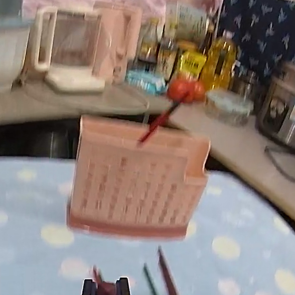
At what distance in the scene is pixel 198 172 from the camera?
454 mm

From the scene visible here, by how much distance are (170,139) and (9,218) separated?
25.5cm

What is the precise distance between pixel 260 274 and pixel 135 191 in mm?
237

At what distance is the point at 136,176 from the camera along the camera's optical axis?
0.389 m

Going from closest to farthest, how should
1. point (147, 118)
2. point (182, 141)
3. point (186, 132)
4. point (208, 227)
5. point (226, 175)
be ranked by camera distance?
point (182, 141) → point (208, 227) → point (226, 175) → point (186, 132) → point (147, 118)

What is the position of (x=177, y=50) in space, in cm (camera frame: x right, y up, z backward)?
(12.5, 38.9, -117.9)

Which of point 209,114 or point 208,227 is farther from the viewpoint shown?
point 209,114

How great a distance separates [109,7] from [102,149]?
62.8 cm

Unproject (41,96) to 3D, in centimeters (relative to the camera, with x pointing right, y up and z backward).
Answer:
(-24.4, 12.7, -69.3)

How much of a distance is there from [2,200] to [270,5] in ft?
4.102

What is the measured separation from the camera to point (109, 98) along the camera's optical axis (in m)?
0.791

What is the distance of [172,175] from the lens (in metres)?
0.397

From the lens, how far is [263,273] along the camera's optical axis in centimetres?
42.7

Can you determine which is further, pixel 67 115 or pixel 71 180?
pixel 67 115

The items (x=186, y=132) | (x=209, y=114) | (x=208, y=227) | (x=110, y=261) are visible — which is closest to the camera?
(x=110, y=261)

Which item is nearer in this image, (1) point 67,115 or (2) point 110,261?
(2) point 110,261

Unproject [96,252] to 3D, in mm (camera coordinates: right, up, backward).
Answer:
(-66, -136, -381)

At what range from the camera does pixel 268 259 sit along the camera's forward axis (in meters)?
0.462

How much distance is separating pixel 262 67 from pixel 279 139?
490 millimetres

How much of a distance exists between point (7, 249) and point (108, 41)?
0.691 meters

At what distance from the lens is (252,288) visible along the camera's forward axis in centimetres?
39.3

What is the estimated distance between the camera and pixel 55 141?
2.703ft

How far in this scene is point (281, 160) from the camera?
0.812 m
